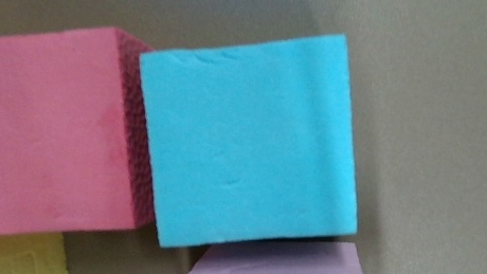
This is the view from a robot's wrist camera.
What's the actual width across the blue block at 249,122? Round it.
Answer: Just about 2 inches.
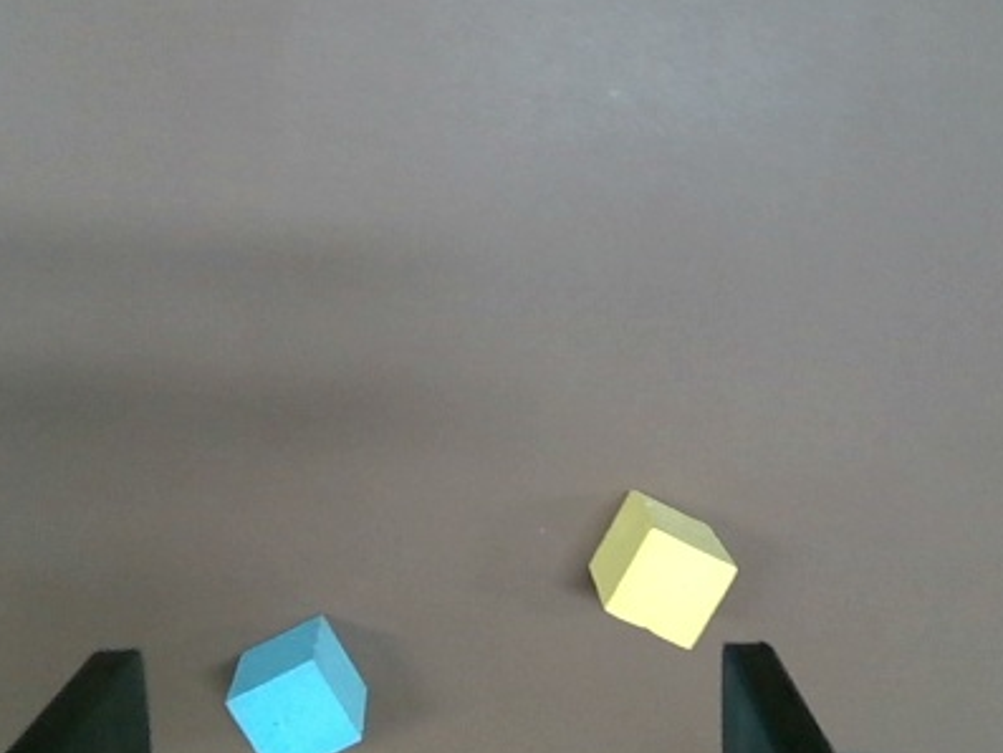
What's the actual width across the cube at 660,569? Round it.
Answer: Just about 3 inches.
